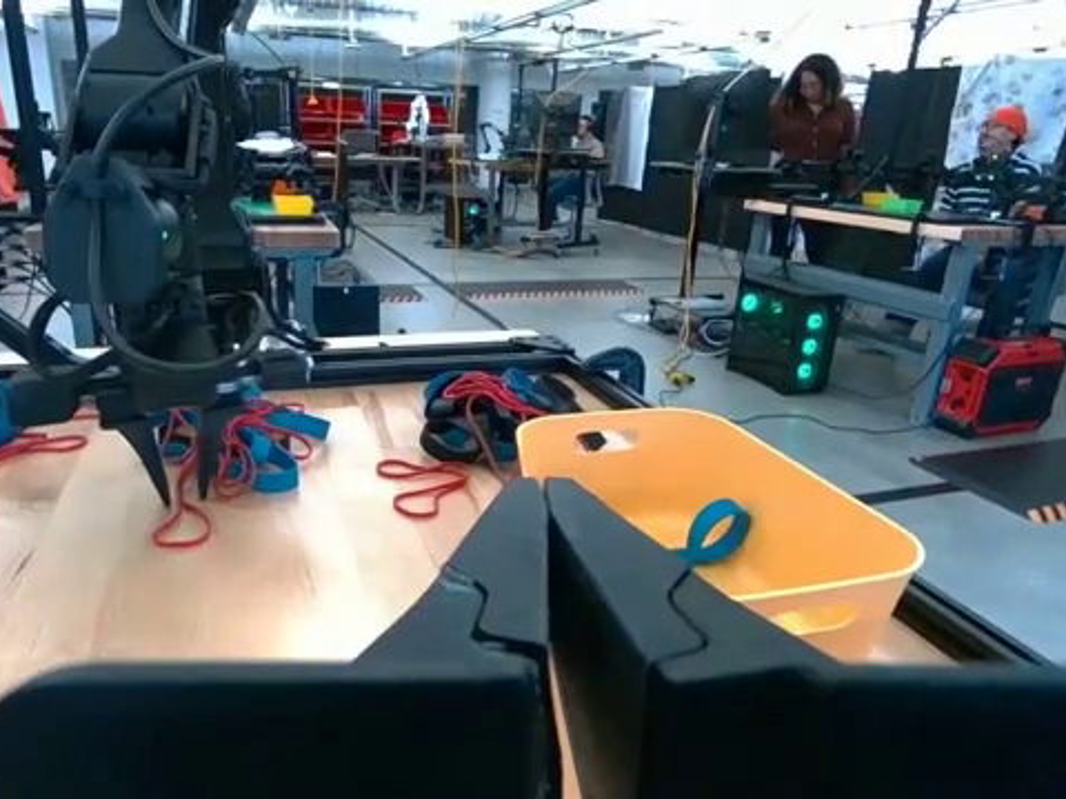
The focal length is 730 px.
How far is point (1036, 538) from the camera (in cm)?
219.4
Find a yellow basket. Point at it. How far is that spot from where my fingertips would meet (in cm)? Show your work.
Where the fingertips would meet: at (531, 519), depth ≈ 10.9 cm
Yellow basket: at (851, 551), depth ≈ 36.7 cm
Forward = object depth − fingertip depth = 36.7 − 10.9 = 25.8 cm
Right of the fingertips ≈ 18.8 cm
Down from the fingertips ≈ 6.1 cm
Total distance = √(forward² + right² + down²) = √(25.8² + 18.8² + 6.1²) = 32.5 cm
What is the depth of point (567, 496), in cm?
9.7
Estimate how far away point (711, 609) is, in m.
0.07
